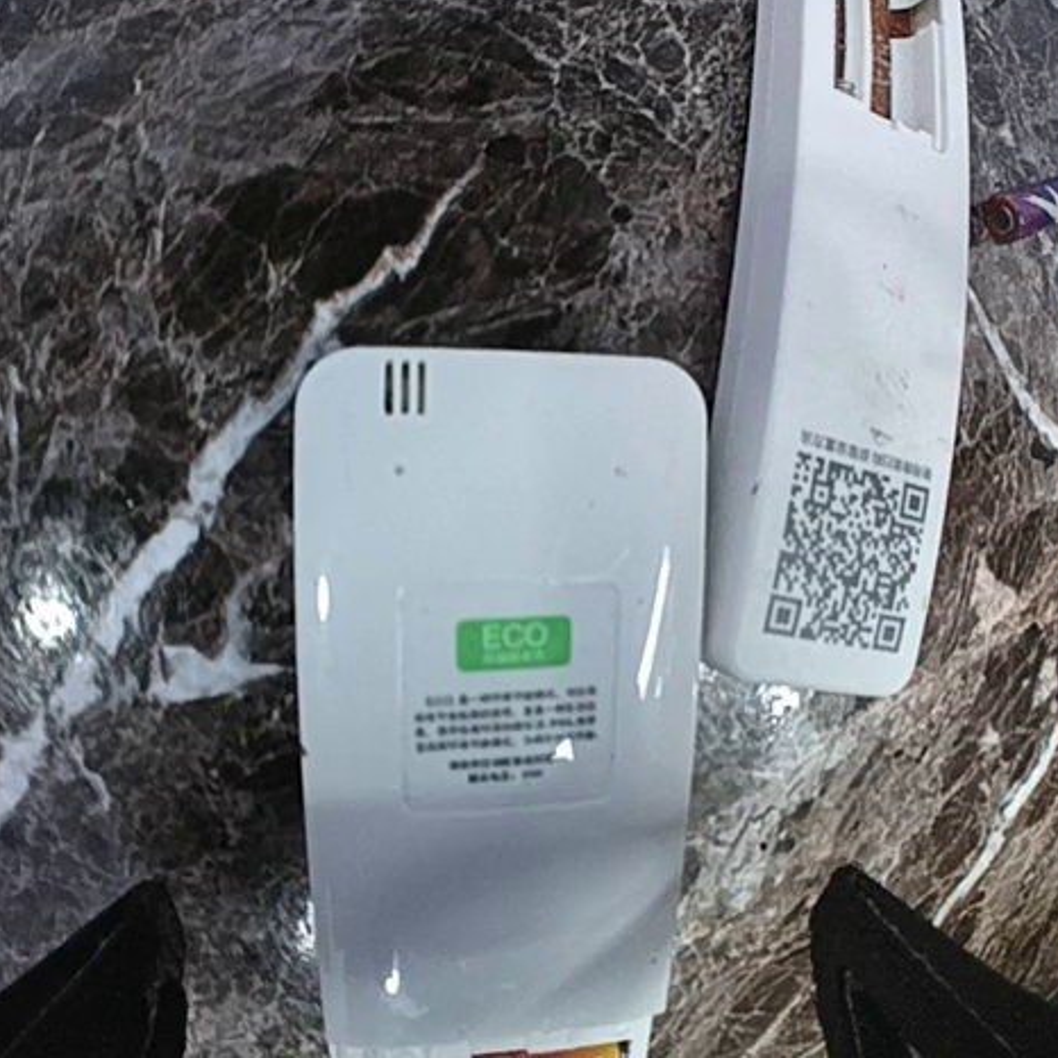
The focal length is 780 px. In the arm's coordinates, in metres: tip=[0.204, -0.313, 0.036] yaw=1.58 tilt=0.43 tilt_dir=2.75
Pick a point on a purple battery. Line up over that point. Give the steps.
Purple battery: pixel (1013, 216)
Where the gripper would land: (490, 902)
Offset right in the image ≈ 0.107 m
Offset up in the image ≈ 0.110 m
Image right, in the arm's axes = (cos(yaw), sin(yaw)) = (cos(1.58), sin(1.58)) = (-0.009, 1.000)
Image up, in the arm's axes = (-sin(yaw), cos(yaw)) = (-1.000, -0.009)
Move = offset right × image right + offset up × image up = 0.107 × (-0.009, 1.000) + 0.110 × (-1.000, -0.009) = (-0.111, 0.106) m
Goal = tip + move = (0.204, -0.313) + (-0.111, 0.106) = (0.093, -0.207) m
Distance to move = √((-0.111)² + 0.106²) = 0.153 m
Lined up before moving (within 0.02 m)? 0.153 ≥ 0.02, so no
